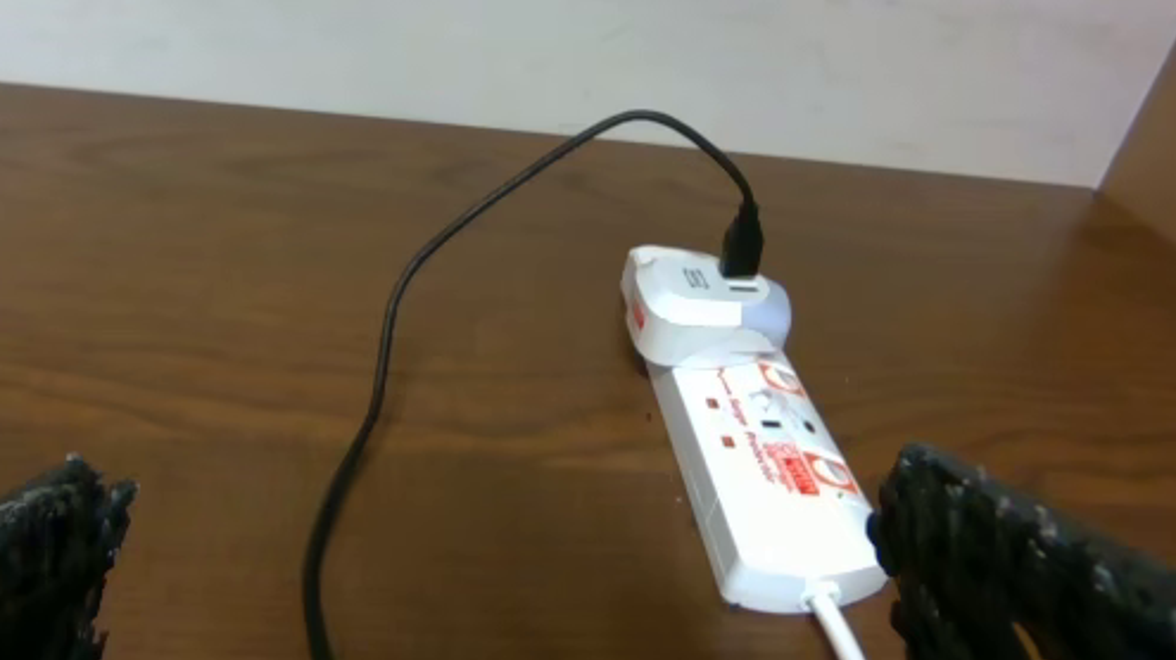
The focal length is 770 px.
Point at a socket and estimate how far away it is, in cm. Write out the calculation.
Pixel: (766, 454)
Opposite edges: (732, 357), (808, 595)
Size in pixels = sqrt((808 - 732)^2 + (595 - 357)^2) = 250 px
Real size ≈ 10.4 cm
Depth = focal length * real size / size in pixels = 770 * 10.4 / 250 = 32.0 cm
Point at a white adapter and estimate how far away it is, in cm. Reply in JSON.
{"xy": [697, 290], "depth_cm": 34.1}
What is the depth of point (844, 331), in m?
0.429
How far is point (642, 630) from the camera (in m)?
0.265
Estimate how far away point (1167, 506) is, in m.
0.339
